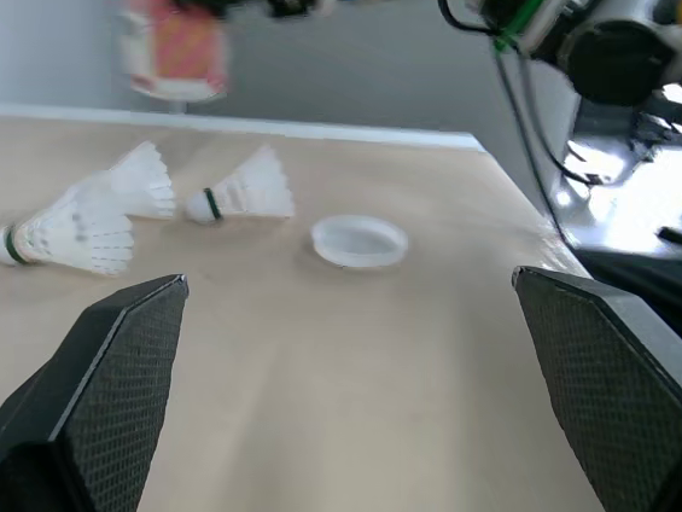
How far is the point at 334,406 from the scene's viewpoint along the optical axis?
0.203m

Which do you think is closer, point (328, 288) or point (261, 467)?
point (261, 467)

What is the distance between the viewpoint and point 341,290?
0.950ft

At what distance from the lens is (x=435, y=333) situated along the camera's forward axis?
10.02 inches

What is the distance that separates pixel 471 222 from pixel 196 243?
0.736 feet

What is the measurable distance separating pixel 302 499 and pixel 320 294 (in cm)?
13.6

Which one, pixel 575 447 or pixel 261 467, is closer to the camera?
pixel 575 447

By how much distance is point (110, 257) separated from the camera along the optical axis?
29.0 cm

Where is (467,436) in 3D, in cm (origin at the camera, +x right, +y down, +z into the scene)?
(5.1, 7.3, 19.2)

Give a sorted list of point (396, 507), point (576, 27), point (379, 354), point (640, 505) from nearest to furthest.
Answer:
point (640, 505)
point (396, 507)
point (379, 354)
point (576, 27)

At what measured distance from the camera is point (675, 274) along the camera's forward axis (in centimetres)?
87.5

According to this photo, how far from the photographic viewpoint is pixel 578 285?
0.085 meters

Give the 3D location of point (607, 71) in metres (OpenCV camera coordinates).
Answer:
(0.167, -0.115, 0.296)

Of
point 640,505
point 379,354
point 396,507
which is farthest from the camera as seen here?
point 379,354

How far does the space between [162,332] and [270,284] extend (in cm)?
20.5

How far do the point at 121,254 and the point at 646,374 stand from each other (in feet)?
0.978

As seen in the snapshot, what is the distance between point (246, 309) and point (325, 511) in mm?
128

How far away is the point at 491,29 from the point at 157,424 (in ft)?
1.150

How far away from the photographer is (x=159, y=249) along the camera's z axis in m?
0.321

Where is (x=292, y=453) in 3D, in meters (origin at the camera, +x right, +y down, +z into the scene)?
(-0.018, 0.075, 0.181)

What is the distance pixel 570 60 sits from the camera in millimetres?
302

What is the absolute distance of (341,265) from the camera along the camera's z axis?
1.034 ft
